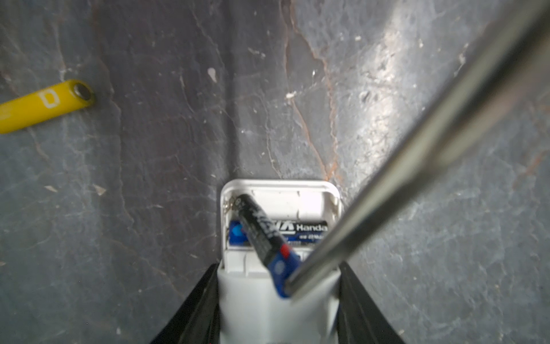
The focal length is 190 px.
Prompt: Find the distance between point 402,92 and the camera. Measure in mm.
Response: I'd say 82 millimetres.

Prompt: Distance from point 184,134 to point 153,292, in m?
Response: It comes to 0.081 metres.

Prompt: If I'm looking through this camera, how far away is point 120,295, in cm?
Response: About 10.3 centimetres from the camera.

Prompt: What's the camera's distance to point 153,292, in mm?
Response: I'd say 102 millimetres.

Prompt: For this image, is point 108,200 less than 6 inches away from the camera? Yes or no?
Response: Yes.

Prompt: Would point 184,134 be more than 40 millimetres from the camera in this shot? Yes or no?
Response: Yes.

